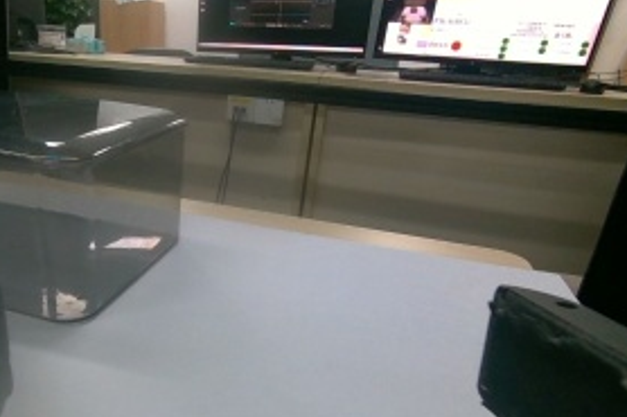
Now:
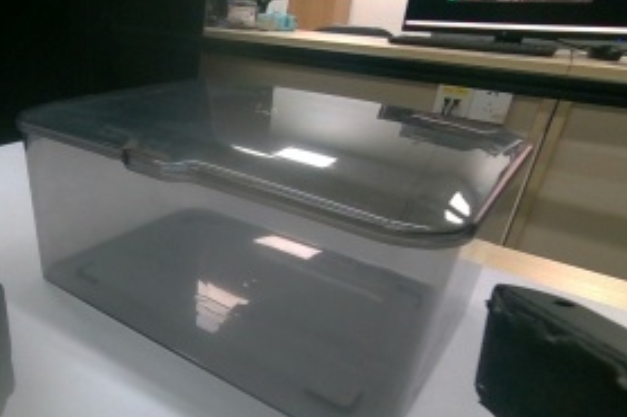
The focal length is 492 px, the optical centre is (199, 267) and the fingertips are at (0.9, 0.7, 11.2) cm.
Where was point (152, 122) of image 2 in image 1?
out of view
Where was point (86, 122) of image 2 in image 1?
out of view
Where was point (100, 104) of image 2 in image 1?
out of view
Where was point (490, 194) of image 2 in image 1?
[121, 140]
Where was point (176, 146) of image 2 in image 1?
out of view
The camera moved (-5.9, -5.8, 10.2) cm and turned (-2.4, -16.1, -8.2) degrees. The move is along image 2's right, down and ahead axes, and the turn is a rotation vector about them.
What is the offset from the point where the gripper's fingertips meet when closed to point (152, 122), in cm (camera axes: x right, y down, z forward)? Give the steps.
Match in image 1: out of view, so can't triangulate
Depth by eye ≈ 24.2 cm
Right of the camera = (x - centre x) * depth / focal length = (152 - 199) * 24.2 / 492 = -2.3 cm
Down from the camera = (y - centre y) * depth / focal length = (122 - 267) * 24.2 / 492 = -7.1 cm
Offset = (right, down, depth) - fingertips = (-2.3, -7.1, 24.2) - (0.9, 0.7, 11.2) = (-3.2, -7.8, 13.0) cm
If I closed now, would that point be between the fingertips? no
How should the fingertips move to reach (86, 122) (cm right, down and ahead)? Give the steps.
Match in image 1: out of view, so can't triangulate
Depth by eye ≈ 24.2 cm
Right of the camera = (x - centre x) * depth / focal length = (86 - 199) * 24.2 / 492 = -5.6 cm
Down from the camera = (y - centre y) * depth / focal length = (122 - 267) * 24.2 / 492 = -7.1 cm
Offset = (right, down, depth) - fingertips = (-5.6, -7.1, 24.2) - (0.9, 0.7, 11.2) = (-6.5, -7.8, 13.0) cm
If I closed now, would that point be between the fingertips? no
